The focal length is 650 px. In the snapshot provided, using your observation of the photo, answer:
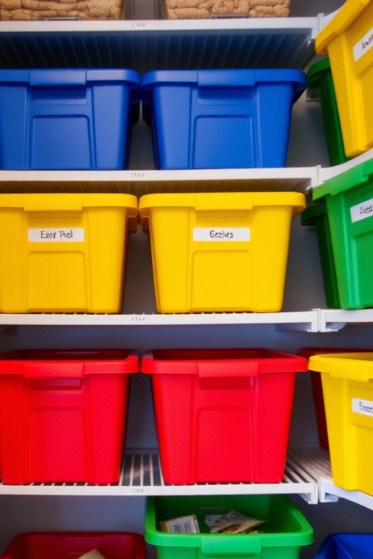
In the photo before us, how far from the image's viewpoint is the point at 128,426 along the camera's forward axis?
1961 millimetres

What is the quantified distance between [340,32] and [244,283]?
579 mm

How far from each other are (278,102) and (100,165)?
0.46 metres

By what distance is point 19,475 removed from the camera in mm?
1540

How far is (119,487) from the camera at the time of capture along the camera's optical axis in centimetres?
152

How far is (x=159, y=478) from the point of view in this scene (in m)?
1.64

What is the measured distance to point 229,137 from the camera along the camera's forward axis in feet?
5.56

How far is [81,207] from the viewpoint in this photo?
1.57 metres

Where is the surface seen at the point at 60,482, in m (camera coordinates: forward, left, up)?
(1.57, 0.32, -0.51)

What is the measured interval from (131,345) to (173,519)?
1.81ft

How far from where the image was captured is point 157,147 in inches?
67.4

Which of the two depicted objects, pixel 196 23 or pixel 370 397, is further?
pixel 196 23

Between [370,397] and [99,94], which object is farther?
[99,94]

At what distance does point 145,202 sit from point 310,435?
2.99ft

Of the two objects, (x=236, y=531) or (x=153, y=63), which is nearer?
(x=236, y=531)

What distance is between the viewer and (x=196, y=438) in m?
1.55

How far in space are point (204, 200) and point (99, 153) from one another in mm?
305

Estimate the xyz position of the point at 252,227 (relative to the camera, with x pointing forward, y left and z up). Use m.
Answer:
(1.60, -0.15, 0.12)

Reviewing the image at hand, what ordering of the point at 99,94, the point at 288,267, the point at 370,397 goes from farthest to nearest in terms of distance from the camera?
the point at 288,267
the point at 99,94
the point at 370,397

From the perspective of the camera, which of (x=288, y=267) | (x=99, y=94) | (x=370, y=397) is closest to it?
(x=370, y=397)

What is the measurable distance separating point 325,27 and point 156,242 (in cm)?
61

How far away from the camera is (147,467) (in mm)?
1752

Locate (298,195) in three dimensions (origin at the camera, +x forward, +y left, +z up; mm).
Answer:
(1594, -260, 186)
